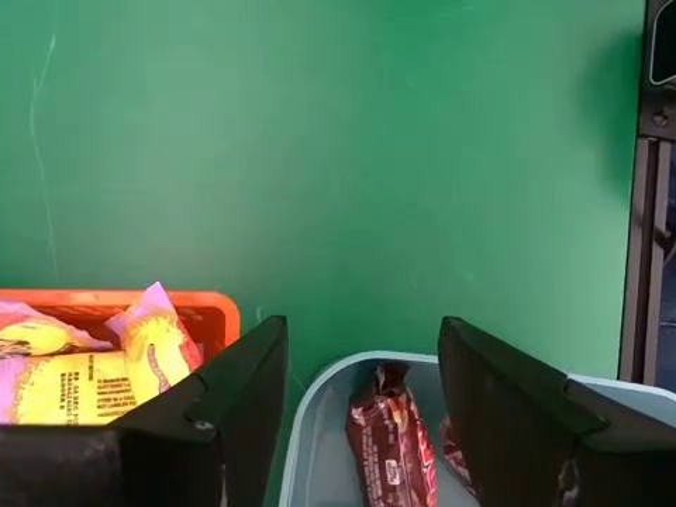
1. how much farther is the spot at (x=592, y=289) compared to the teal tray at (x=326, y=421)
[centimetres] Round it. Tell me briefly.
4 cm, approximately.
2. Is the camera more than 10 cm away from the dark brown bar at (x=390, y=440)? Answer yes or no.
Yes.
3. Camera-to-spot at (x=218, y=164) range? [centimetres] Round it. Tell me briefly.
The depth is 21 cm.
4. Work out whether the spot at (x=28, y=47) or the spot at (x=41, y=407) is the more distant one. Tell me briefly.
The spot at (x=28, y=47) is further.
